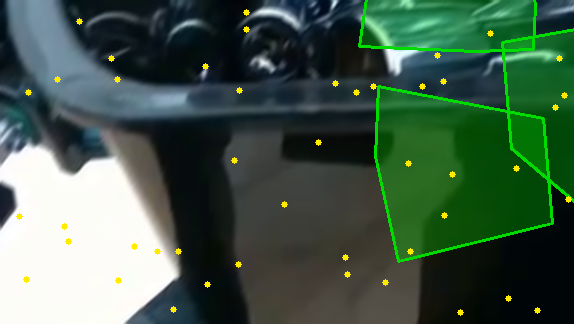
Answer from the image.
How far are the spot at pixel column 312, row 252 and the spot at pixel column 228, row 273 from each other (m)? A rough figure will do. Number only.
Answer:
0.01
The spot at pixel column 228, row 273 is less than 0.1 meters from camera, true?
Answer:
Yes.
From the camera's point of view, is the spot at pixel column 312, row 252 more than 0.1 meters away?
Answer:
No.
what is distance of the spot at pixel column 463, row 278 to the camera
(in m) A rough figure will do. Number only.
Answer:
0.07
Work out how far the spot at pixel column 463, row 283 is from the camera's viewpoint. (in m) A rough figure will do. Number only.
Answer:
0.07
